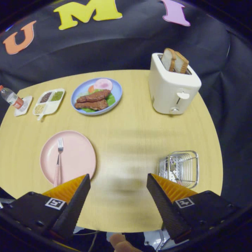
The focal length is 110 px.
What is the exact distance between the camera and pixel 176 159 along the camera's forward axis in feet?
0.968

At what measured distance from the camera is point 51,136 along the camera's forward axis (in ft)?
1.158

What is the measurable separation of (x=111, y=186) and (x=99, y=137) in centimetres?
17.8

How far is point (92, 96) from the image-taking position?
38.9 centimetres

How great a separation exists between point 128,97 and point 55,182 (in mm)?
430

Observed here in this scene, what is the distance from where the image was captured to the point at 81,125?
14.79 inches

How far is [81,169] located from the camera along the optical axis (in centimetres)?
29.2

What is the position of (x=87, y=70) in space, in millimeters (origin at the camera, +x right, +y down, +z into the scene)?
(-244, -419, 617)

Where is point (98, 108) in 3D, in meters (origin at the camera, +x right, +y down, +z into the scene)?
(-0.093, -0.067, 0.367)

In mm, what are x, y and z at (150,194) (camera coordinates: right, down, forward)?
(70, 219, 255)

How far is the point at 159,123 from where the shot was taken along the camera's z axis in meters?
0.373

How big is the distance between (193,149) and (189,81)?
24.6cm

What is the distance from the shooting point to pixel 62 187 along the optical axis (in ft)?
0.295

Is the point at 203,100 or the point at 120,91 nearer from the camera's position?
the point at 120,91

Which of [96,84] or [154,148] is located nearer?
[154,148]

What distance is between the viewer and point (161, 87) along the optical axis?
290mm

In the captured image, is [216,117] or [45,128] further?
[216,117]

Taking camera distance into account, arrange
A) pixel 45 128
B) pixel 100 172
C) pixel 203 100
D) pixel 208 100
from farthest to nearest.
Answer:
pixel 203 100
pixel 208 100
pixel 45 128
pixel 100 172

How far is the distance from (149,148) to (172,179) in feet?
0.431

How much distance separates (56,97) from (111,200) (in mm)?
505

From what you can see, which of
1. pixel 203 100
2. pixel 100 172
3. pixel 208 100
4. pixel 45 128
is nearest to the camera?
pixel 100 172

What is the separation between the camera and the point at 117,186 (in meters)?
0.270

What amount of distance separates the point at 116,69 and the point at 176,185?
2.413 feet
